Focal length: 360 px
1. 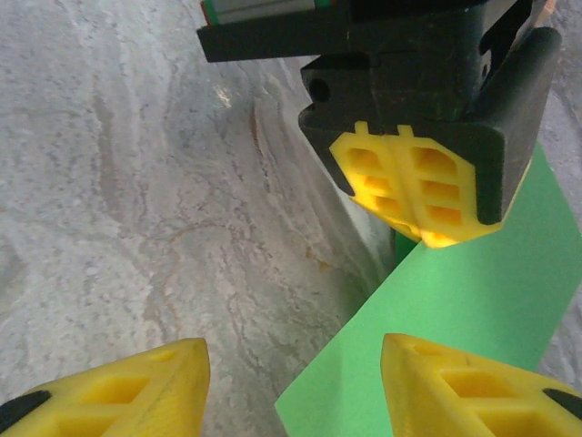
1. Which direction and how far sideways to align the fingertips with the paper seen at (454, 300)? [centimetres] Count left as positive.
-6.3
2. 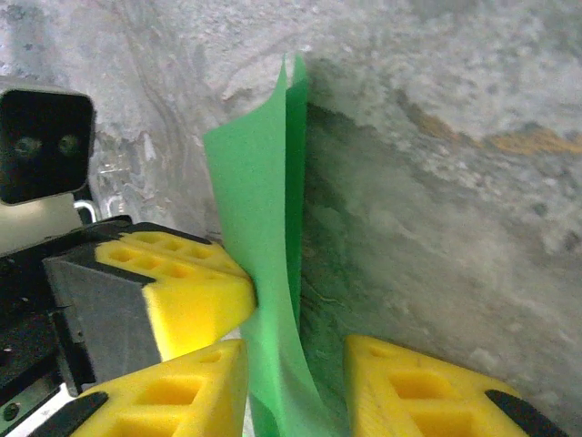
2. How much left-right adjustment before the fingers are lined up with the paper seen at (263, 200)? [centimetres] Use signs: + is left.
+1.0
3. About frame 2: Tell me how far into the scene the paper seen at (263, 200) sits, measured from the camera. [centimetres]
12.0
